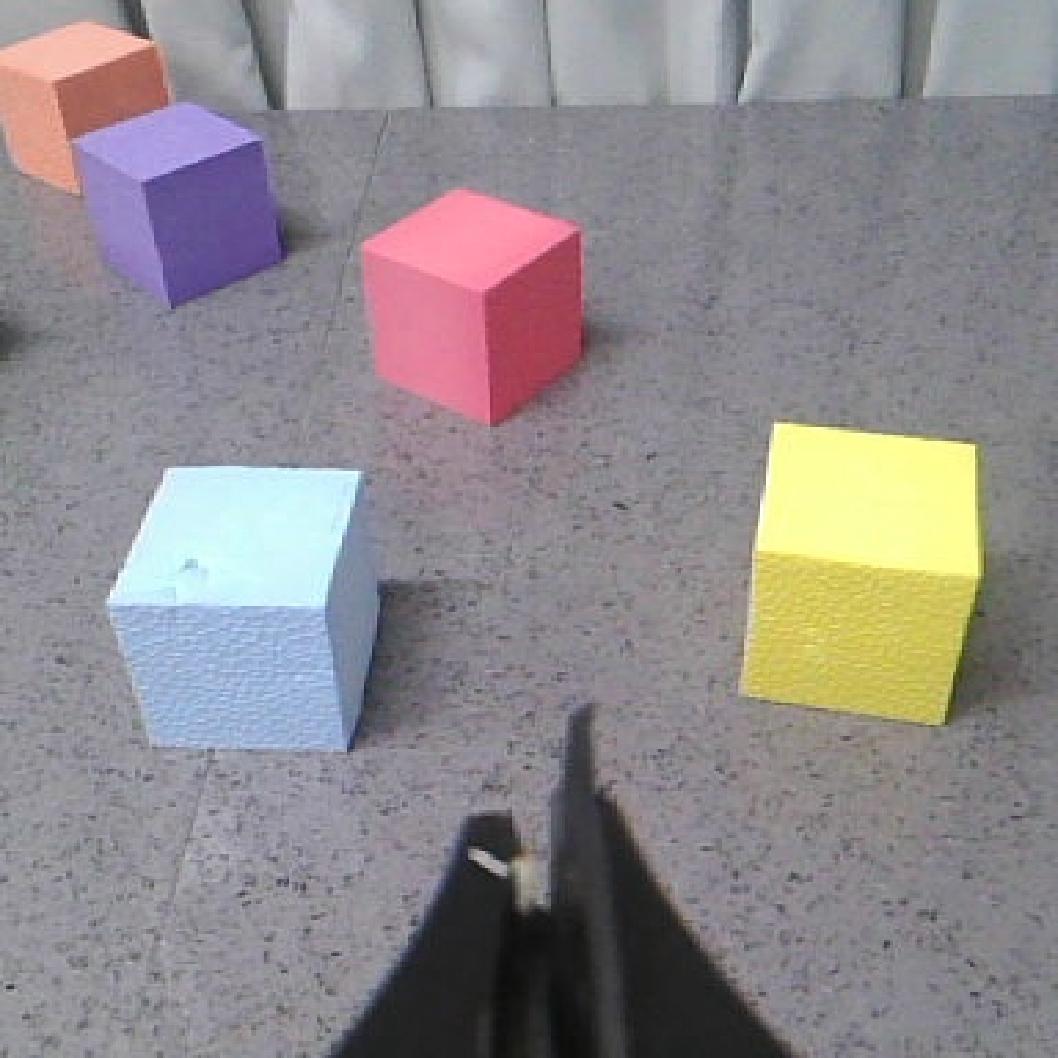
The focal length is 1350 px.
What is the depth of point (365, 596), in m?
0.42
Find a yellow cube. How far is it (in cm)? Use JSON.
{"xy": [869, 533], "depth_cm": 37.5}
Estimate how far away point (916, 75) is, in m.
0.75
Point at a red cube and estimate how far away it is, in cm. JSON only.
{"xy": [478, 276], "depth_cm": 49.4}
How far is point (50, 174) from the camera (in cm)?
69.5
